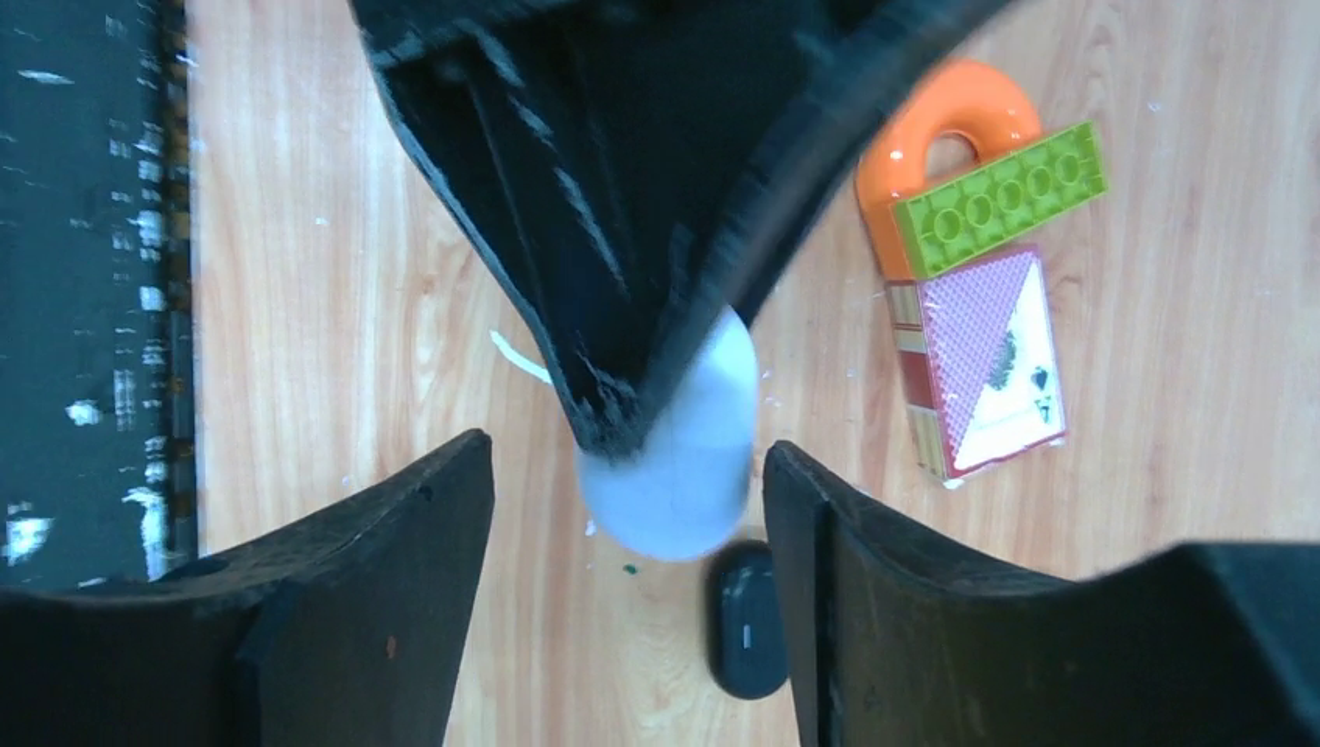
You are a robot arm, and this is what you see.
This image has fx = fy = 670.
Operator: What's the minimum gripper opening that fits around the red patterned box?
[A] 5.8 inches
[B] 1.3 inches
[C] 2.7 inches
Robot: [C] 2.7 inches
